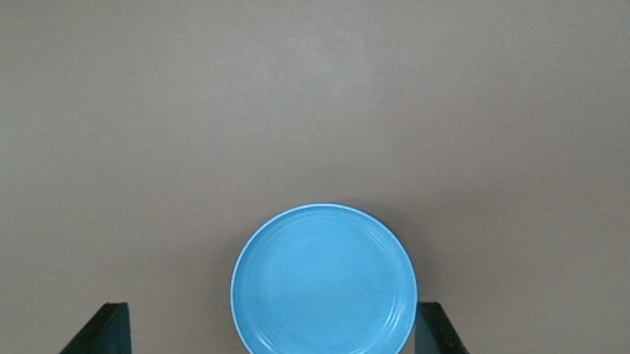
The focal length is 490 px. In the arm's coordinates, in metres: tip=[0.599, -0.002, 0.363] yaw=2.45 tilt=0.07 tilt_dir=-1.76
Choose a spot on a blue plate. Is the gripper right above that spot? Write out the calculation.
Blue plate: at (324, 289)
Spot straight below the gripper: (308, 177)
Error right in the image ≈ 0.015 m
Error up in the image ≈ -0.123 m
Image right, in the arm's axes = (cos(yaw), sin(yaw)) = (cos(2.45), sin(2.45)) = (-0.770, 0.638)
Image up, in the arm's axes = (-sin(yaw), cos(yaw)) = (-0.638, -0.770)
Move = error right × image right + error up × image up = 0.015 × (-0.770, 0.638) + (-0.123) × (-0.638, -0.770) = (0.067, 0.104) m
Goal = tip + move = (0.599, -0.002) + (0.067, 0.104) = (0.666, 0.102) m
Distance to move = √(0.067² + 0.104²) = 0.124 m
Lined up (within 0.02 m)? 0.124 ≥ 0.02, so no
